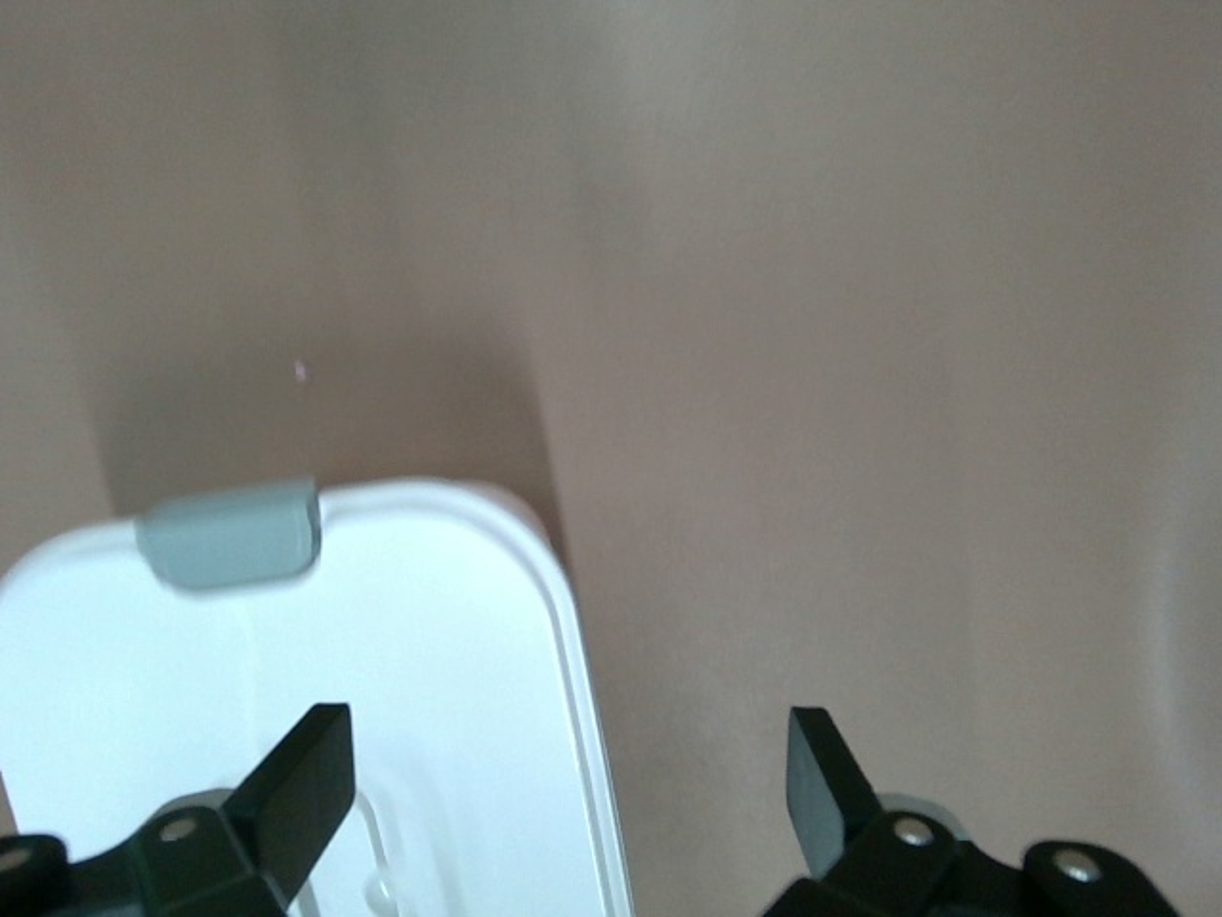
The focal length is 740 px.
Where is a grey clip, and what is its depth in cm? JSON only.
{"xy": [230, 532], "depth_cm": 26.6}
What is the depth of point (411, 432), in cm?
41.9
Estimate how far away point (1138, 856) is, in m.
0.462
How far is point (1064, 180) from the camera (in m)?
0.395
